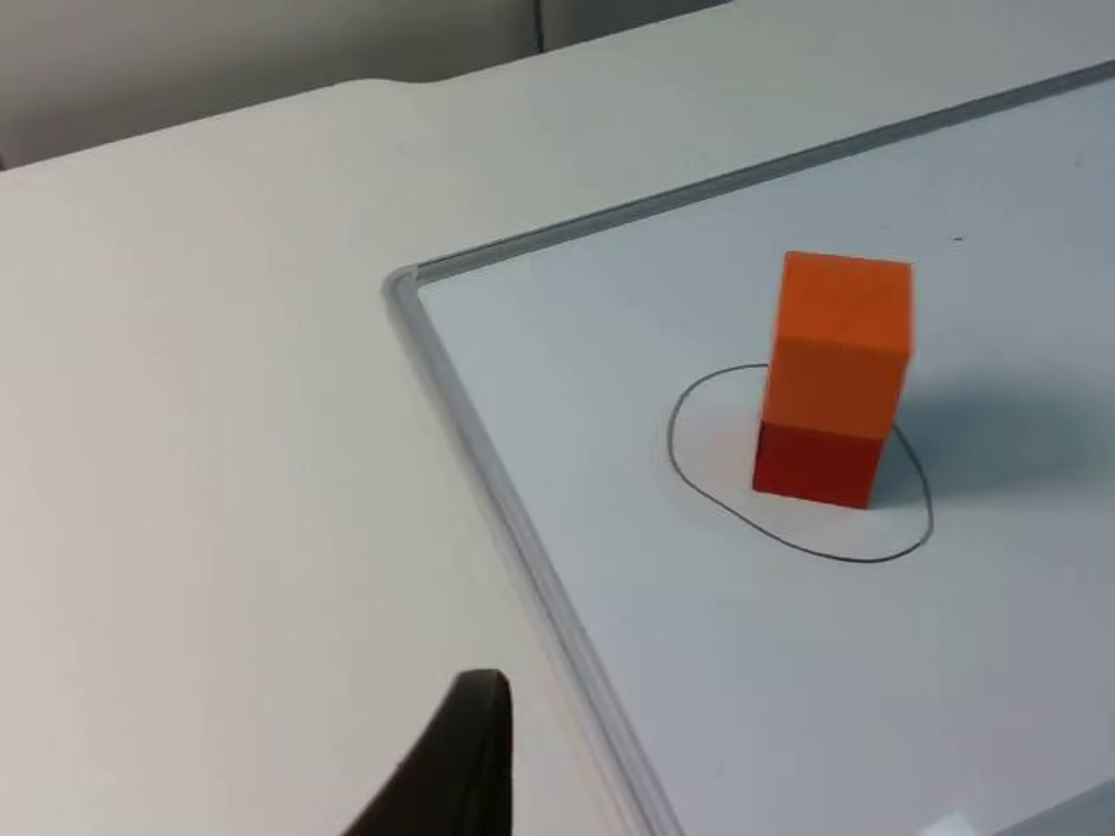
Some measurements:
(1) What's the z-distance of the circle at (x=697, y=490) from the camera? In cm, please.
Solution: ~47.6 cm
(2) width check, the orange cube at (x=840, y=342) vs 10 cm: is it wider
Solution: No
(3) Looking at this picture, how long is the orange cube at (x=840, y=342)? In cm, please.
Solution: ~10.8 cm
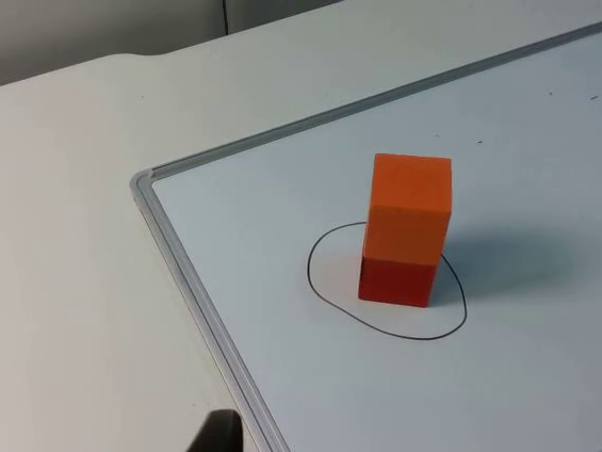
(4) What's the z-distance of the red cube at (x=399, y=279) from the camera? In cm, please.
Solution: ~45.1 cm
